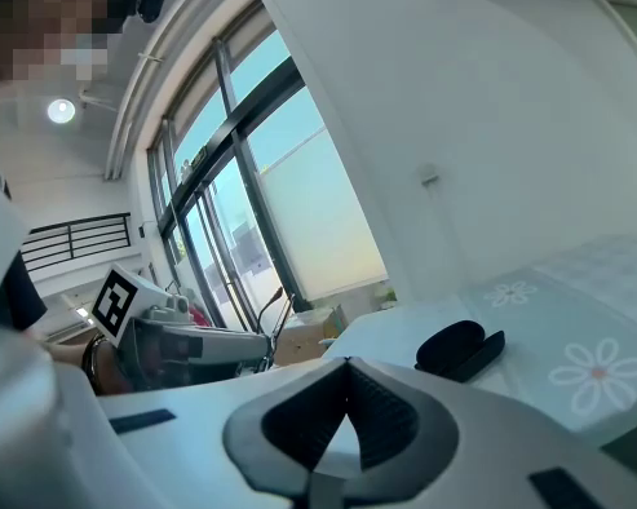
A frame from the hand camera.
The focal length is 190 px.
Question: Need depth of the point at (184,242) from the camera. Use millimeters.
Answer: about 2542 millimeters

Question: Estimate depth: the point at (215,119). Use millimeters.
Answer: about 2017 millimeters

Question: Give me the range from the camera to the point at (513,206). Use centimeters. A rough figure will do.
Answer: about 60 centimeters

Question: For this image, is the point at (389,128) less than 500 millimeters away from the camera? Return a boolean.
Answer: false

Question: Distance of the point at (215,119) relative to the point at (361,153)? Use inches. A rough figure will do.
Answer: about 84 inches

